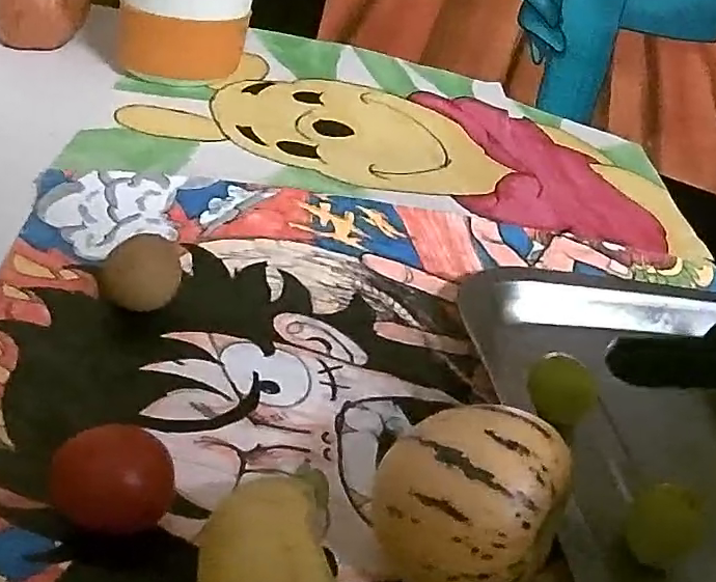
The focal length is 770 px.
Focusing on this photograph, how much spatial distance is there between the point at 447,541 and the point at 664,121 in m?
0.778

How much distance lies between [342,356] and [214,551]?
0.121 m

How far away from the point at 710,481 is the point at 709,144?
2.252 ft

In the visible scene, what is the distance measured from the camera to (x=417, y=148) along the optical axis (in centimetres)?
45.8

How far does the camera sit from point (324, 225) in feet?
1.097

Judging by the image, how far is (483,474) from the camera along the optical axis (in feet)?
0.573

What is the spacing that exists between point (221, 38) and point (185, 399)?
0.289 m

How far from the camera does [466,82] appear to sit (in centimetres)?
56.8

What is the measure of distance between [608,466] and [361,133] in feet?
0.871

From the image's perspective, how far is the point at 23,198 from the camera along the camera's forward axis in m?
0.315

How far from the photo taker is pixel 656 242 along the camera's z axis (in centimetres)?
44.9

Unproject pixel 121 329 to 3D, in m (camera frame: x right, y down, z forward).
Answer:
(-0.081, 0.012, 0.259)

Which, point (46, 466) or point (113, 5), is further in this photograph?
point (113, 5)

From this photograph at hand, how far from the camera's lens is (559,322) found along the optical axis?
12.83 inches

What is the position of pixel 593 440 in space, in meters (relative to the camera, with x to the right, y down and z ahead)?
(0.086, 0.052, 0.270)

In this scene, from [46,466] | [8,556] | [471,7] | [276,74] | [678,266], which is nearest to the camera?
[8,556]

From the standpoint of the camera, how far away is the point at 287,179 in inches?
14.88

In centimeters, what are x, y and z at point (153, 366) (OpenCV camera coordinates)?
(-6.7, 2.4, 24.7)

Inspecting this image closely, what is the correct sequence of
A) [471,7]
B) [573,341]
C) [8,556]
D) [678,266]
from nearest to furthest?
[8,556] < [573,341] < [678,266] < [471,7]

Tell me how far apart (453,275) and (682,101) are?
0.619 metres

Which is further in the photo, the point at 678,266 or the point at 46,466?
the point at 678,266

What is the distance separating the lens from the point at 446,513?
0.573 ft

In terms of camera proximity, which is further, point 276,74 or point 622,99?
point 622,99
